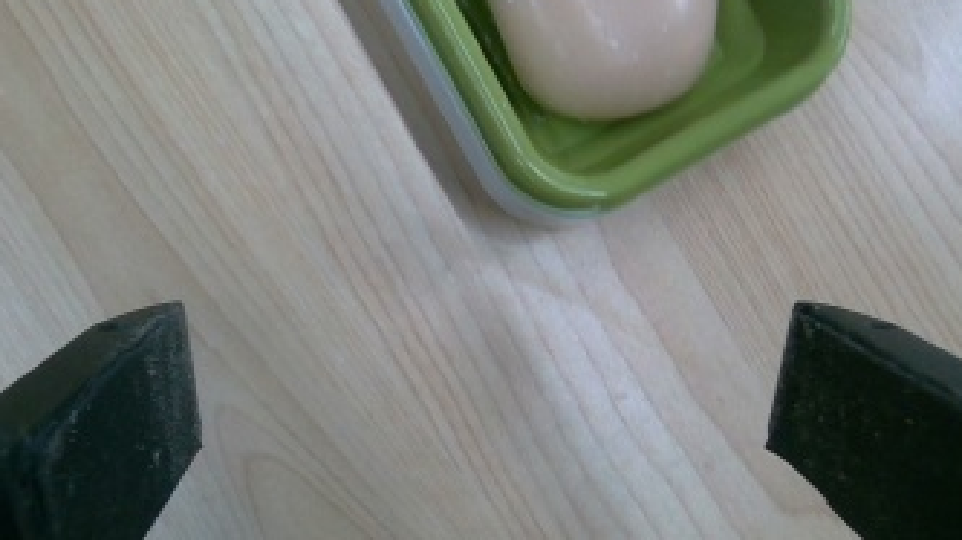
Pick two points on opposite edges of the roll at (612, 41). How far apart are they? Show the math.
Actual size ≈ 4.9 cm
Edge pixels: (504, 41), (712, 41)
Size in pixels = 712 − 504 = 208 px
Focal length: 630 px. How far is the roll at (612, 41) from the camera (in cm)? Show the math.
Depth = focal length × actual size ÷ size in pixels = 630 × 4.9 ÷ 208 = 14.8 cm
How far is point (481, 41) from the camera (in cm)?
15.5
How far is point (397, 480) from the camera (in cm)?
17.0
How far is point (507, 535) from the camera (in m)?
0.173
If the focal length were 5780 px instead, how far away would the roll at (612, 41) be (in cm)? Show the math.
Depth = focal length × actual size ÷ size in pixels = 5780 × 4.9 ÷ 208 = 136.2 cm
